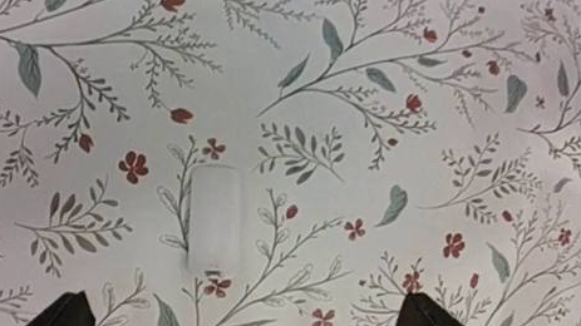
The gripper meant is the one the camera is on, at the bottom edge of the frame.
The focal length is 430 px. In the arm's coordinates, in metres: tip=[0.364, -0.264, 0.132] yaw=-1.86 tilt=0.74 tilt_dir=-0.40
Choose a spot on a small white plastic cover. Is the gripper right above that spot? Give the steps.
Small white plastic cover: at (215, 208)
Where the gripper would land: (220, 271)
Error right in the image ~ -0.004 m
Error up in the image ~ 0.034 m
Image right, in the arm's axes = (cos(yaw), sin(yaw)) = (cos(-1.86), sin(-1.86)) = (-0.285, -0.958)
Image up, in the arm's axes = (-sin(yaw), cos(yaw)) = (0.958, -0.285)
Move = error right * image right + error up * image up = -0.004 * (-0.285, -0.958) + 0.034 * (0.958, -0.285) = (0.034, -0.006) m
Target = tip + move = (0.364, -0.264) + (0.034, -0.006) = (0.398, -0.270) m
Length of the move = sqrt(0.034**2 + (-0.006)**2) = 0.035 m
Lined up (within 0.02 m)? 0.035 >= 0.02, so no
